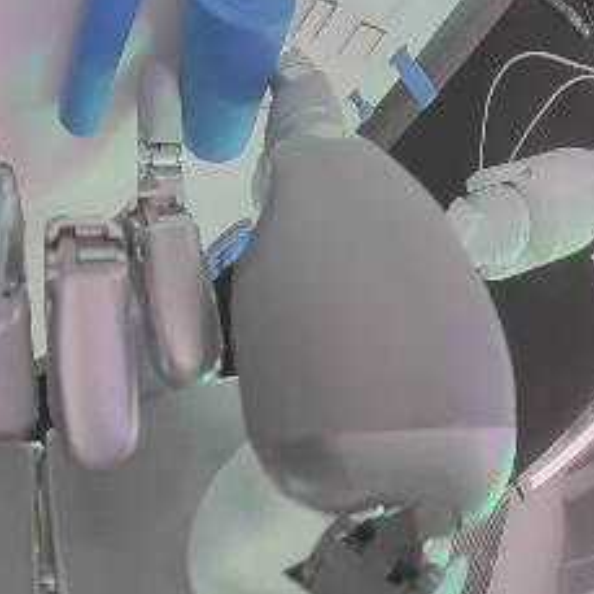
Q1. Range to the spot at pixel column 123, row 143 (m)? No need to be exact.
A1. 0.12 meters

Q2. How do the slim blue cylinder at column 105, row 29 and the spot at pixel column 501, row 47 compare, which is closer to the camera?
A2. The slim blue cylinder at column 105, row 29

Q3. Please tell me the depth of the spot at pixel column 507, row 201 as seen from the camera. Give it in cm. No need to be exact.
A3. 37 centimeters

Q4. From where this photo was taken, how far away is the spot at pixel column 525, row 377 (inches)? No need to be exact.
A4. 41 inches

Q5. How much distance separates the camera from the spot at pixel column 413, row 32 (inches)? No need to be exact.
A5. 10 inches

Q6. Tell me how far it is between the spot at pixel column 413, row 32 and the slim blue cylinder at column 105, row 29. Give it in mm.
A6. 276 millimeters

